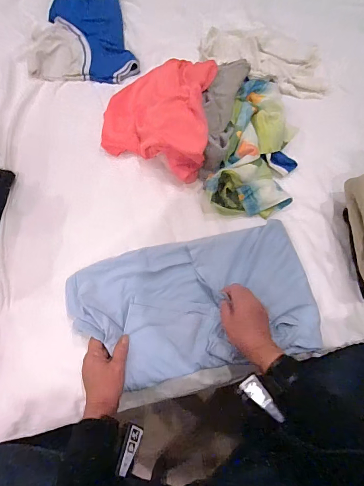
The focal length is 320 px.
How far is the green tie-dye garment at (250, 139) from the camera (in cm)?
66.7
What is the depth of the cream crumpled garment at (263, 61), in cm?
78.5
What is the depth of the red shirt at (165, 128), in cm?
69.5
